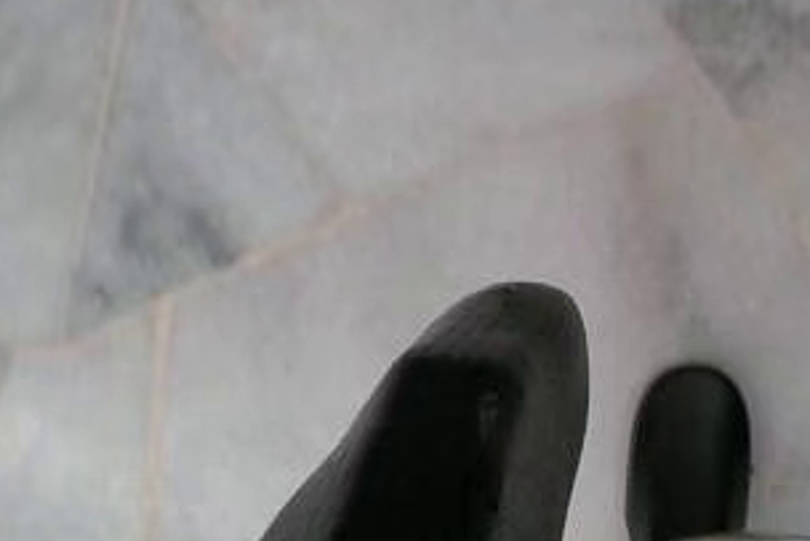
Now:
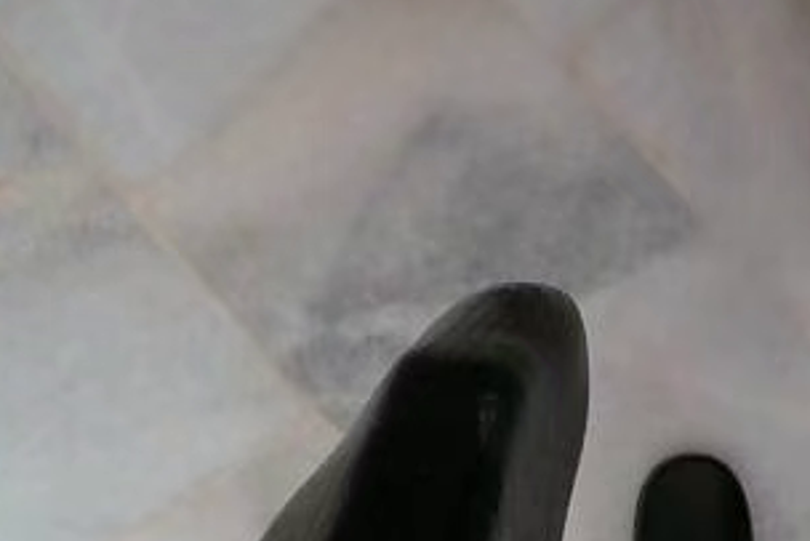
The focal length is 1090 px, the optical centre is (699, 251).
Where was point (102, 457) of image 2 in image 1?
[488, 69]
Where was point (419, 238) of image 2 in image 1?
out of view
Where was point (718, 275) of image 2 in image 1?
out of view
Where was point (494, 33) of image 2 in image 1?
out of view
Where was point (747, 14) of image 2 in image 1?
out of view
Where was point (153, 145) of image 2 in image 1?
out of view
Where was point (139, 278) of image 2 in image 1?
out of view
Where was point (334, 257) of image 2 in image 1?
out of view
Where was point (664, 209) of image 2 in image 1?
out of view
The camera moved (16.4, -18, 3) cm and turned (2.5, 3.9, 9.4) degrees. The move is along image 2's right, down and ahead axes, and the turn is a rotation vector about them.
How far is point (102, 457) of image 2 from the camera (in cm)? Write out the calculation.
In image 1: (488, 69)
Lens distortion: small
Corrected for the turn = (488, 69) rotated by (-2.5, -3.9, -9.4) degrees = (388, 158)
Shift in y = 158 - 457 = -299 px
Pixels from centre = 158 - 251 = -93 px
Depth = (focal length × move down - pixels from centre × move ahead) / shift = (1090 × (-18) - (-93) × 3) / (-299) = (-19620 - (-279)) / (-299) = -19341 / (-299) = 64.7 cm
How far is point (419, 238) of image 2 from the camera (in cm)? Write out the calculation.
In image 1: out of view, so can't triangulate
Depth ≈ 66.8 cm
